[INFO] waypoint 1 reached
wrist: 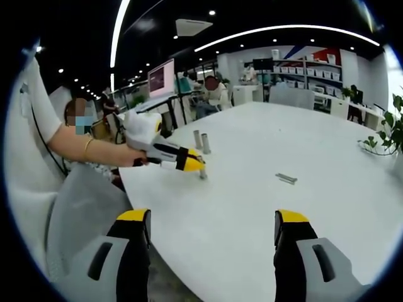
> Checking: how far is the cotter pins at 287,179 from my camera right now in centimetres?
27 cm
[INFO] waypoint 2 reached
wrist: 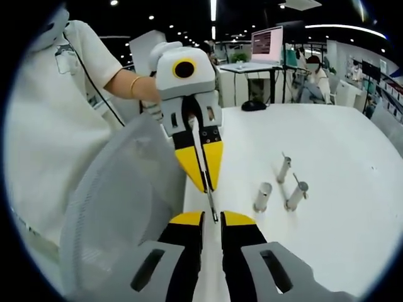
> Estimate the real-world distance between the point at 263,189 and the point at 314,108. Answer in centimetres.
63 cm
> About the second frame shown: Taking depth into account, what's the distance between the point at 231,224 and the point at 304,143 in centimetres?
36 cm
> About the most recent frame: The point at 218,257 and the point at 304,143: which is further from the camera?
The point at 304,143
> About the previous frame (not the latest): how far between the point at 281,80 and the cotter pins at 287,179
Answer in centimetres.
534 cm
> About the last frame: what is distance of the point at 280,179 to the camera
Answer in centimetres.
24 cm
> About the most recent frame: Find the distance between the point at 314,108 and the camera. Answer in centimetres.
49 cm
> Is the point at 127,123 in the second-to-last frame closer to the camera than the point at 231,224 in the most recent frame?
No
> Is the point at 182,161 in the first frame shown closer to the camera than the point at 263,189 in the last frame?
No
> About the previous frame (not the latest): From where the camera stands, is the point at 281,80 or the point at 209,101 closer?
The point at 209,101
